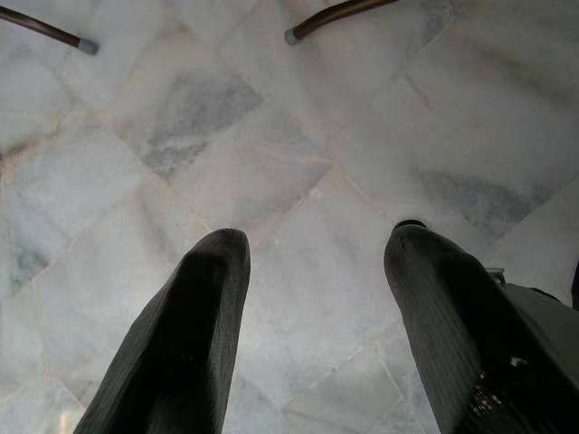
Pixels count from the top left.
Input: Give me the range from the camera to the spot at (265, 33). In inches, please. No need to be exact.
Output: 27 in.
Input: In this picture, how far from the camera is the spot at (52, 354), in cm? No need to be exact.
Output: 78 cm.
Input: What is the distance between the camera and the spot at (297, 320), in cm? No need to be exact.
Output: 67 cm.
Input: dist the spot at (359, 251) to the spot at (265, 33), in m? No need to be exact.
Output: 0.44 m.
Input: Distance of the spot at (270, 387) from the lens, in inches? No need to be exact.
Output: 27 in.
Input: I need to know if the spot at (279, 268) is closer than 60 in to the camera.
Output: Yes.
